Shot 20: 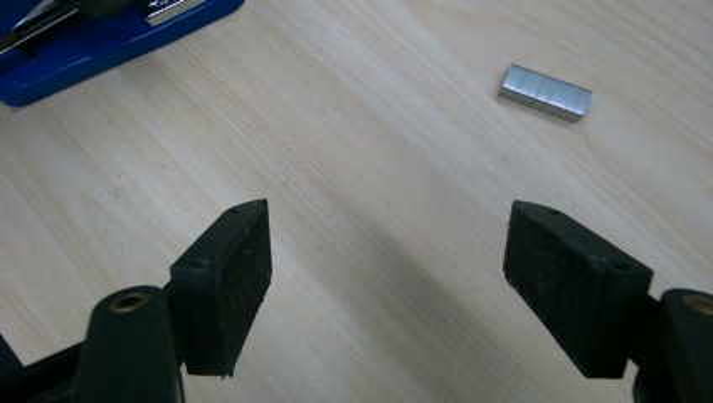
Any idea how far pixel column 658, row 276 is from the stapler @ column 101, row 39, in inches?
10.6

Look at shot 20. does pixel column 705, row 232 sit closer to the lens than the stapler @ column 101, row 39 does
Yes

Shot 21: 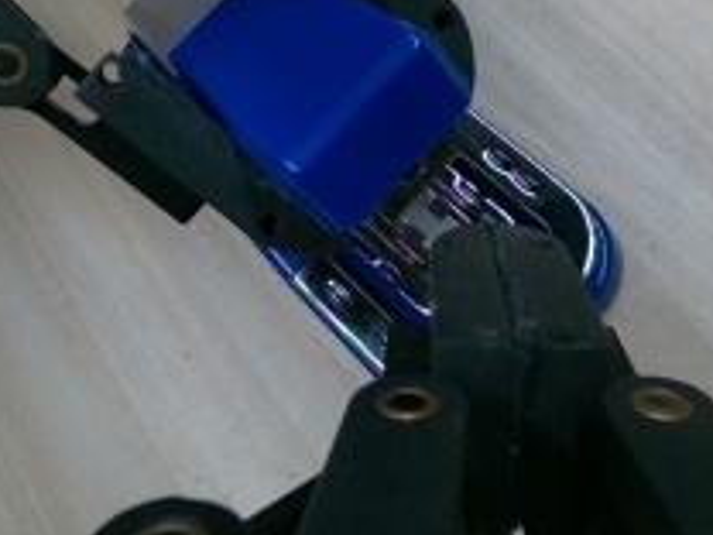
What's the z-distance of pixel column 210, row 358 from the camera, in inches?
7.0

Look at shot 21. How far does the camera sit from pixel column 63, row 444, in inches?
7.1

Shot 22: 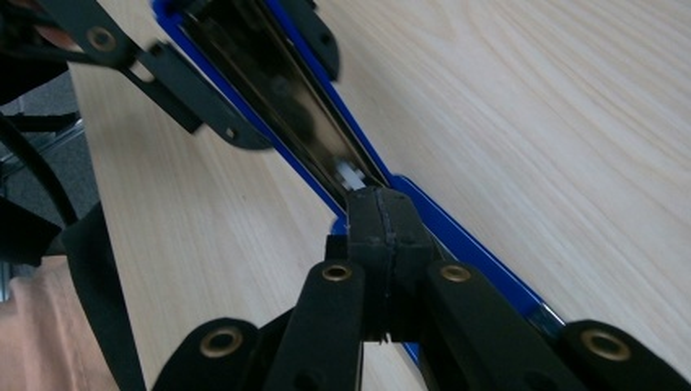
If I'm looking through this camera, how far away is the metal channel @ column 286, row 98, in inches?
4.0

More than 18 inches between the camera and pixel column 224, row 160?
No

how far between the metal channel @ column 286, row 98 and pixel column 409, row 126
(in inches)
4.2

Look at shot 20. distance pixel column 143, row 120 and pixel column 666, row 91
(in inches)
9.5

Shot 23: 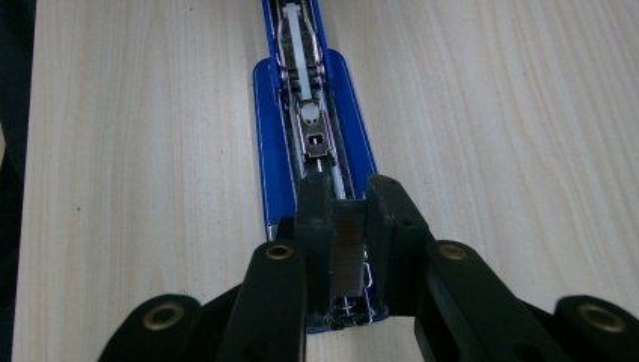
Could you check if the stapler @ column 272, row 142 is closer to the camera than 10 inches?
Yes

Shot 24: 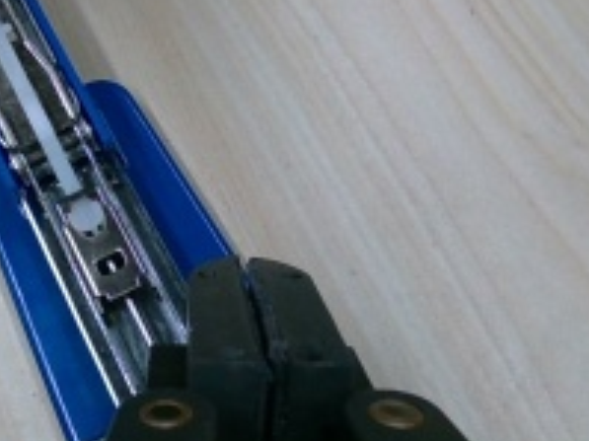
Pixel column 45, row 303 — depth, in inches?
5.8

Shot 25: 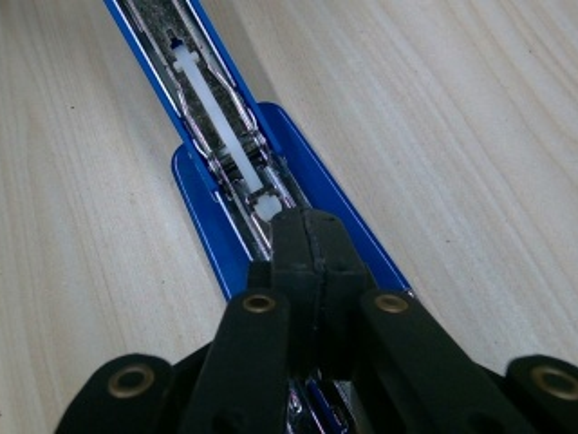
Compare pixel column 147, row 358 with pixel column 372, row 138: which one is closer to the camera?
pixel column 147, row 358

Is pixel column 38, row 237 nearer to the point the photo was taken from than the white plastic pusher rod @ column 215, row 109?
No

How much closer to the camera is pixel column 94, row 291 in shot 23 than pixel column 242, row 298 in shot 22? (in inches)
1.2

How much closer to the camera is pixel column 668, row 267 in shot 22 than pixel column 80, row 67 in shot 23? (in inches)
1.4

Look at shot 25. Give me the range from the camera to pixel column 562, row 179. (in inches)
5.7

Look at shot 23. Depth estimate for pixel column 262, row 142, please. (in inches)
6.2

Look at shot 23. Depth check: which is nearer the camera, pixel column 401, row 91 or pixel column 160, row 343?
pixel column 160, row 343

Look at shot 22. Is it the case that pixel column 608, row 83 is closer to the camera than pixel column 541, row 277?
No

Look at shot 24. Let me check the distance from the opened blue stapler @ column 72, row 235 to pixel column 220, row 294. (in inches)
2.3

